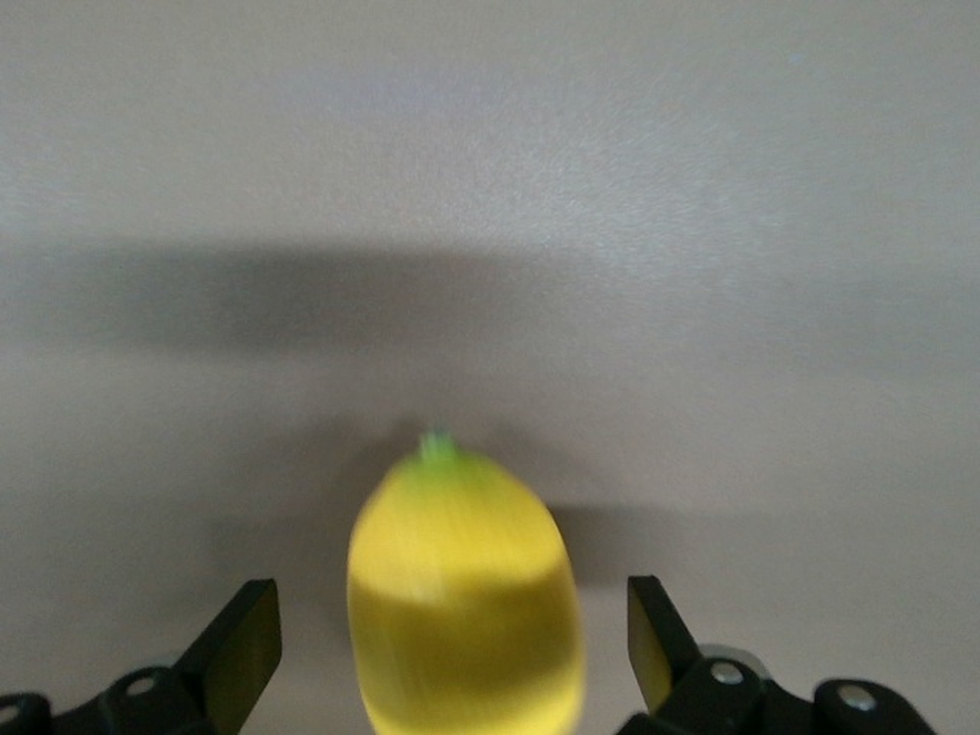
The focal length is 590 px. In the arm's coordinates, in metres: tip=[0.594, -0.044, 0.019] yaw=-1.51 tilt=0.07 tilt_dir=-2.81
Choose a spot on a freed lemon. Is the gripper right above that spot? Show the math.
Freed lemon: at (464, 597)
Going straight down, the gripper lands at: (454, 585)
Error right in the picture ≈ 0.003 m
Error up in the picture ≈ 0.015 m (measured parallel to the ground, though from here the point appears below the landing spot)
Picture right, in the arm's axes = (cos(yaw), sin(yaw)) = (cos(-1.51), sin(-1.51)) = (0.061, -0.998)
Picture up, in the arm's axes = (-sin(yaw), cos(yaw)) = (0.998, 0.061)
Move = error right · picture right + error up · picture up = 0.003 · (0.061, -0.998) + 0.015 · (0.998, 0.061) = (0.015, -0.002) m
New position = tip + move = (0.594, -0.044) + (0.015, -0.002) = (0.609, -0.046) m
Length of the move = √(0.015² + (-0.002)²) = 0.015 m
Lined up (within 0.02 m)? 0.015 < 0.02, so yes
